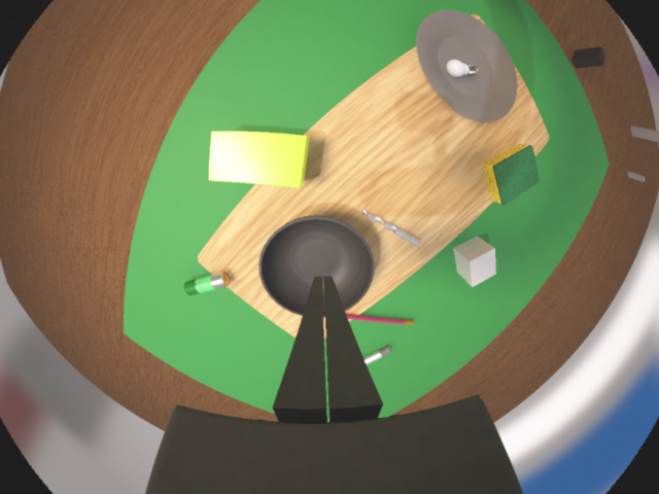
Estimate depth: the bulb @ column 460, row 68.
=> Seen from the camera, the bulb @ column 460, row 68 lies at a depth of 17.1 cm.
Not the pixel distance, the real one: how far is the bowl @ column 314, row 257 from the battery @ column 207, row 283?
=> Between the bowl @ column 314, row 257 and the battery @ column 207, row 283, the distance is 14.7 cm.
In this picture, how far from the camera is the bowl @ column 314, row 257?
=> In camera coordinates, the bowl @ column 314, row 257 has a depth of 28.0 cm.
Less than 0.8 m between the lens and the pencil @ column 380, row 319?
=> yes
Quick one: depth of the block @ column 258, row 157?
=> Relative to the camera, the block @ column 258, row 157 sits at a depth of 19.1 cm.
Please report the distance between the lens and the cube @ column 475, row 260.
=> In this image, the depth of the cube @ column 475, row 260 is roughly 24.9 cm.
